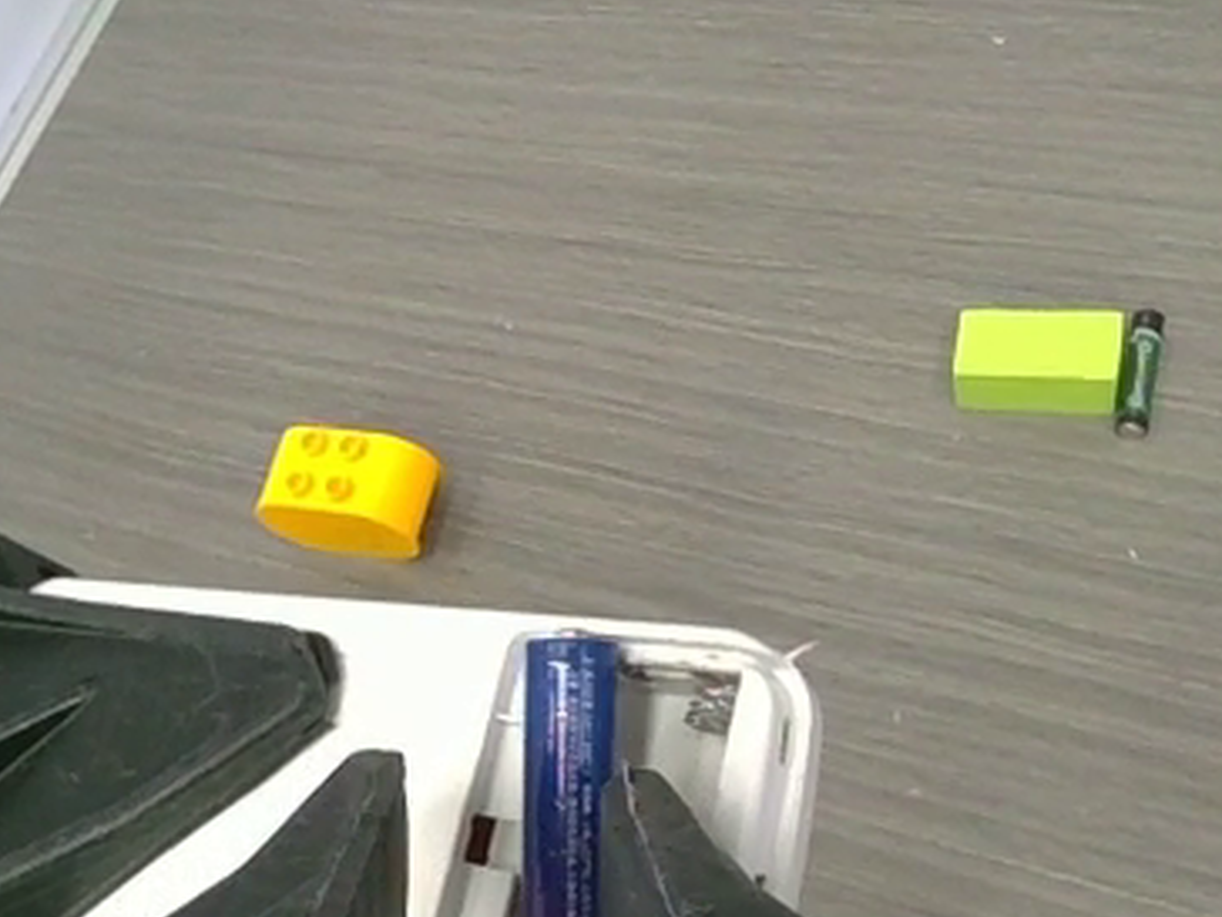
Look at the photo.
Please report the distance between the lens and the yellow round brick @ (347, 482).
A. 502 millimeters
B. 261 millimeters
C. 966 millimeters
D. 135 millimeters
A
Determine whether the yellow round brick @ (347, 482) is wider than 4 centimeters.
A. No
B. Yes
B
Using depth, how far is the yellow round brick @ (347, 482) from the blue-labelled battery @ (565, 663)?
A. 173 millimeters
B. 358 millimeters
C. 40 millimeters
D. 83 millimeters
B
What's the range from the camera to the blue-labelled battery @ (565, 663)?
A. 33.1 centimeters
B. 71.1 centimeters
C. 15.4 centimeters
C
